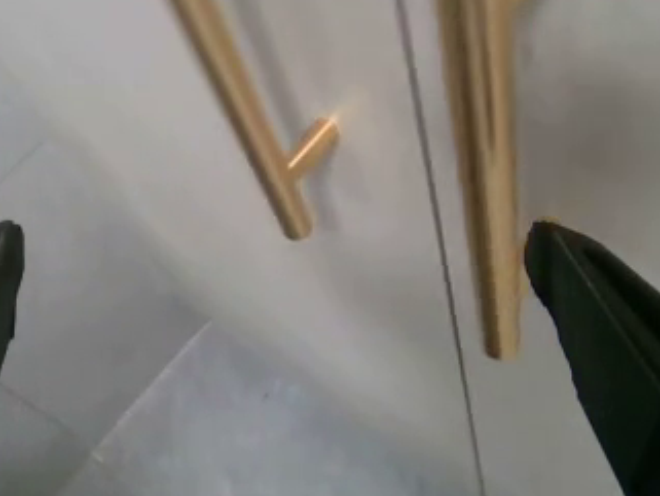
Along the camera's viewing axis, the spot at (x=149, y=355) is 76.7 cm out.
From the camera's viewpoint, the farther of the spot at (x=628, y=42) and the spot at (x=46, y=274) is the spot at (x=46, y=274).
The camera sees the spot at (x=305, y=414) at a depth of 79.8 cm.
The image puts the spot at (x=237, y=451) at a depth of 80.0 cm.
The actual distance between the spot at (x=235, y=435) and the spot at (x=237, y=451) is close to 2.0 cm.
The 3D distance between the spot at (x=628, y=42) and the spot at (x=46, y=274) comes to 57.5 cm.
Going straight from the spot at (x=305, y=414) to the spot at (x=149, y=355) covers 19.7 cm.
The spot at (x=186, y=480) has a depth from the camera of 79.7 cm.
